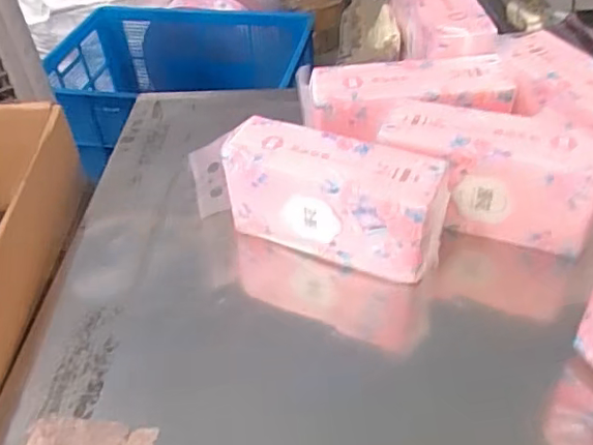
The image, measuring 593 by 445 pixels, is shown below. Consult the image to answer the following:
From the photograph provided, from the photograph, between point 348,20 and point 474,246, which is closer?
point 474,246

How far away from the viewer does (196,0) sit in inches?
78.71

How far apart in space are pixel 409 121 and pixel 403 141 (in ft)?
0.095

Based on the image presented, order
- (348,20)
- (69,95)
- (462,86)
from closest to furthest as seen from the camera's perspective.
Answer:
(462,86), (348,20), (69,95)

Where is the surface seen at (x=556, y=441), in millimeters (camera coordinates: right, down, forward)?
(273, 230, 666)

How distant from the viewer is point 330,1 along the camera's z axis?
91.40 inches

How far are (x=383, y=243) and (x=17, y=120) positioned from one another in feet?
1.905

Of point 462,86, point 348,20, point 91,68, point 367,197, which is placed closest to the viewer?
point 367,197

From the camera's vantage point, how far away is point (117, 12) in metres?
1.934

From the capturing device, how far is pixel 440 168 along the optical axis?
0.660 metres

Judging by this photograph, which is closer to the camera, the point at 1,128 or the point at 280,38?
the point at 1,128

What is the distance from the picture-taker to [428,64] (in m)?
0.807

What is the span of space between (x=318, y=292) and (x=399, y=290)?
0.117m

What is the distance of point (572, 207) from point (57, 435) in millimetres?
583

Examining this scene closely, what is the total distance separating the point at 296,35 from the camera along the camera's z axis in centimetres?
176.5

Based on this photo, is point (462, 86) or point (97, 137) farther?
point (97, 137)

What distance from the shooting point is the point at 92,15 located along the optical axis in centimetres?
194.4

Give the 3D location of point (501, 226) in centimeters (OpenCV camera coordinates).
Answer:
(24.2, 0.4, 73.5)

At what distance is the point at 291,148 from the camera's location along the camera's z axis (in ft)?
2.316

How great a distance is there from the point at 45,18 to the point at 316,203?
5.826 ft

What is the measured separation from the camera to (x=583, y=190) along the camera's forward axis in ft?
2.137

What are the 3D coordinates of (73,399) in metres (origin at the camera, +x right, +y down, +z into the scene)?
(-0.231, 0.184, 0.628)

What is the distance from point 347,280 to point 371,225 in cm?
10.6
